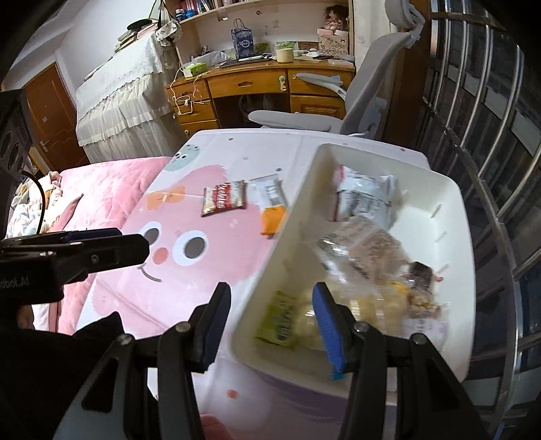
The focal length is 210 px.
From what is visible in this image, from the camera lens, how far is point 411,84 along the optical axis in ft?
1.582

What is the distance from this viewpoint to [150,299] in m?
0.285

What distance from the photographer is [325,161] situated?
31.3 centimetres

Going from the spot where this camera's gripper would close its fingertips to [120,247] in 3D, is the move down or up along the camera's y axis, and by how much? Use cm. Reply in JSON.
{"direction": "up", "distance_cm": 2.8}

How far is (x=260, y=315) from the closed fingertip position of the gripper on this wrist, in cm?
10.4

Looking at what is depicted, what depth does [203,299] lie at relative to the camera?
277mm

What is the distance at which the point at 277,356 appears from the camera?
21.4 cm

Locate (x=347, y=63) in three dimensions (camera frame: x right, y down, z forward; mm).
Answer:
(403, -895, 764)

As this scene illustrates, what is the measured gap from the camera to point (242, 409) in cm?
18.6

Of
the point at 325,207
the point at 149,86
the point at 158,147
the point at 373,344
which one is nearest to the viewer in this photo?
the point at 373,344

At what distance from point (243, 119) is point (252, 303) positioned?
5.317 ft

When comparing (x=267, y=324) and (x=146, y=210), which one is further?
(x=146, y=210)

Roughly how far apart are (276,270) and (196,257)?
6.07 inches

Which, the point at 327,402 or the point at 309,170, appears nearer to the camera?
the point at 327,402

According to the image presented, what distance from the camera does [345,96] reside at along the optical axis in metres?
0.761

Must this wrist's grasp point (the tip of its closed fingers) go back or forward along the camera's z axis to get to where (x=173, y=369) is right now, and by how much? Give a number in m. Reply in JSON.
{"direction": "back", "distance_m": 0.077}

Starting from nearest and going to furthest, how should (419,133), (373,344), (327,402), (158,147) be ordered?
(373,344)
(327,402)
(419,133)
(158,147)

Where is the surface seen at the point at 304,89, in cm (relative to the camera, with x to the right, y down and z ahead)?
(17.4, -76.3, 89.5)

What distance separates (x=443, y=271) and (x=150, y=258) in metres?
0.485

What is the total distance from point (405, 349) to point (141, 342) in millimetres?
110

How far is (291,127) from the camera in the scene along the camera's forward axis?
0.500 m

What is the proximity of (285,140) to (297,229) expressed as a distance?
292 mm

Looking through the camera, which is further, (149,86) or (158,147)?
(158,147)

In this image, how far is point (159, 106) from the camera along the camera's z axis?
113.7 centimetres

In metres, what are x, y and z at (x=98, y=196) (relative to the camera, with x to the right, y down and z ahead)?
(-0.814, -0.172, 0.713)

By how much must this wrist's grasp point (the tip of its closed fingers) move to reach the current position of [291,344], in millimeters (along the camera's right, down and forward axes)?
(22, 90, 83)

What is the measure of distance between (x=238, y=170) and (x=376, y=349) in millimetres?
420
